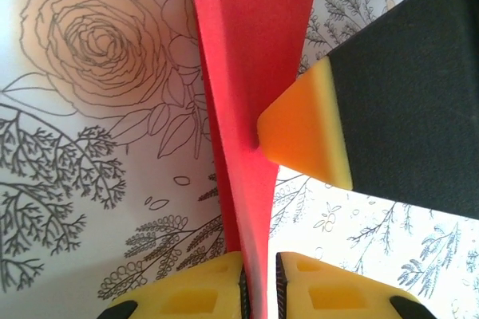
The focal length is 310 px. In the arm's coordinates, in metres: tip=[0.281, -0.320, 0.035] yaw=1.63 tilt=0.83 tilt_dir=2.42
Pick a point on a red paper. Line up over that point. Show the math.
Red paper: pixel (252, 2)
Where the gripper would land: (250, 260)
Error right in the picture: about 0.008 m
Error up in the picture: about 0.094 m
Picture right, in the arm's axes = (cos(yaw), sin(yaw)) = (cos(1.63), sin(1.63)) = (-0.059, 0.998)
Picture up, in the arm's axes = (-sin(yaw), cos(yaw)) = (-0.998, -0.059)
Move = error right * picture right + error up * picture up = 0.008 * (-0.059, 0.998) + 0.094 * (-0.998, -0.059) = (-0.094, 0.002) m
Goal = tip + move = (0.281, -0.320) + (-0.094, 0.002) = (0.187, -0.318) m
Distance to move = sqrt((-0.094)^2 + 0.002^2) = 0.094 m
Lined up before moving (within 0.02 m)? 0.094 >= 0.02, so no
